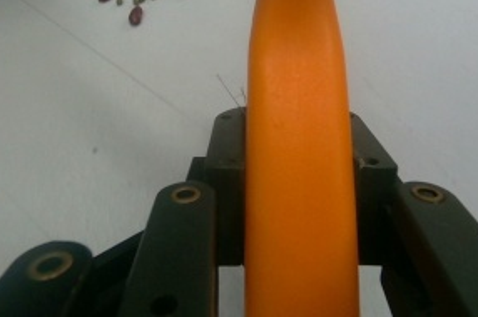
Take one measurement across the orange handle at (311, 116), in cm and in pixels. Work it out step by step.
True span: about 2.3 cm
Endpoints: (248, 116), (348, 116)
Span in the image = 348 - 248 = 100 px
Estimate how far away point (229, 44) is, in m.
0.239
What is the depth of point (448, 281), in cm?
5.1
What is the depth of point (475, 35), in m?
0.242
